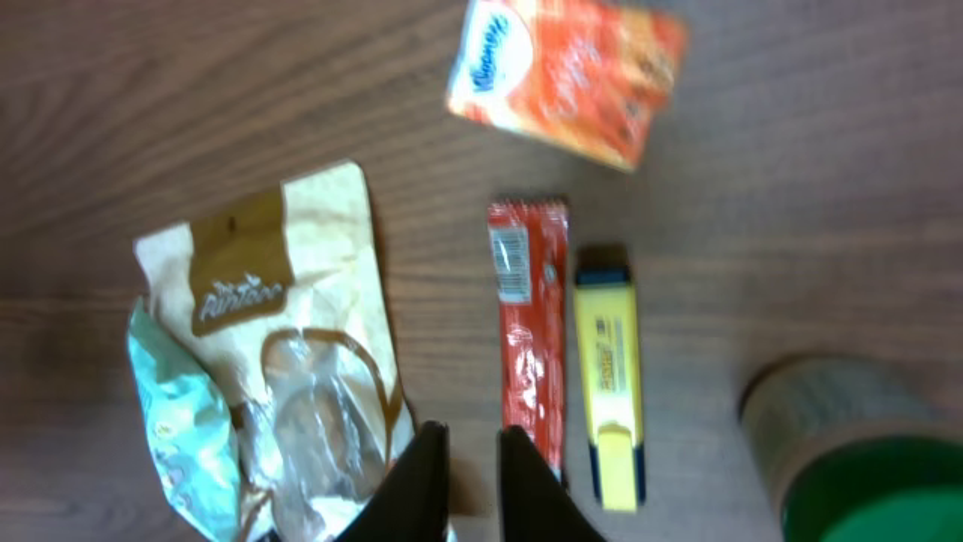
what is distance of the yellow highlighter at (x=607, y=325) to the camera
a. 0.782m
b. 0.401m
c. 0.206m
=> c
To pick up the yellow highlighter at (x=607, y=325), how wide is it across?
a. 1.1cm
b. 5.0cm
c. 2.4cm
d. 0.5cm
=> c
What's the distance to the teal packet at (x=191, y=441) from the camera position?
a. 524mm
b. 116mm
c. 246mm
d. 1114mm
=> c
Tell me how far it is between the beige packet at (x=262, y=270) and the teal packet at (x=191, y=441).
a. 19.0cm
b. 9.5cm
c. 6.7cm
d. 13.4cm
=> b
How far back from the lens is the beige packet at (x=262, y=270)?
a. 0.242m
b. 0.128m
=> a
